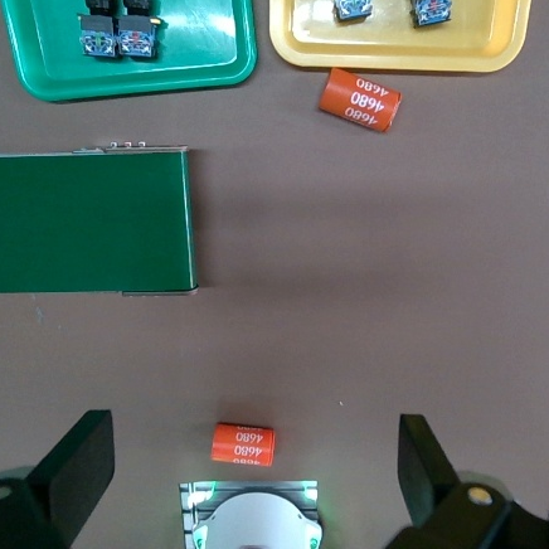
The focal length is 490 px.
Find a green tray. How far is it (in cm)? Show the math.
Location: (207, 50)
Edges: (6, 22), (252, 22)
Span in pixels = 252 − 6 = 246 px
True span ≈ 25.2 cm
Depth = focal length × true span ÷ span in pixels = 490 × 25.2 ÷ 246 = 50.2 cm
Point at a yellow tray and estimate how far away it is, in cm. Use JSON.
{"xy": [481, 39], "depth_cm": 52.4}
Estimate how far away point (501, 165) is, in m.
0.567
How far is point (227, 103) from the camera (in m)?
0.545
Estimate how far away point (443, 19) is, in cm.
50.0
